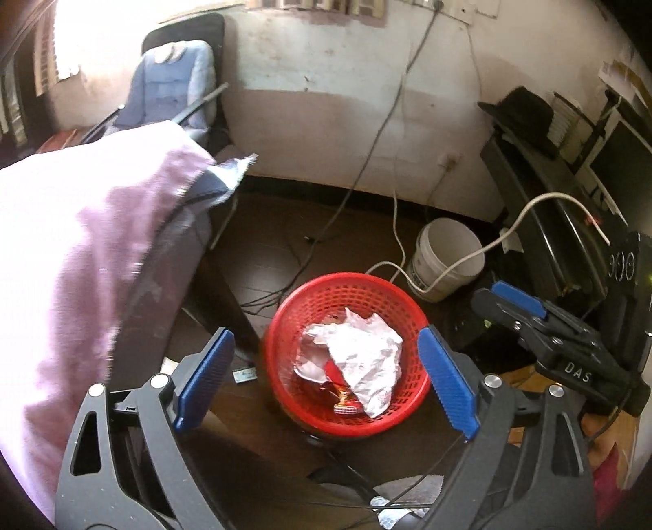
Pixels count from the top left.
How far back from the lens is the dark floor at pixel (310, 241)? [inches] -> approximately 42.7in
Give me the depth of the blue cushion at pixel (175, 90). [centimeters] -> approximately 60.0cm
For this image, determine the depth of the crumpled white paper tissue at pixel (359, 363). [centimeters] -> approximately 32.1cm
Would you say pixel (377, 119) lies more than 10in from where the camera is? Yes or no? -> yes
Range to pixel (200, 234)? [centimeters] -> approximately 23.4cm
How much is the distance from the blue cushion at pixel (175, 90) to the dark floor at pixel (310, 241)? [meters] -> approximately 0.832m
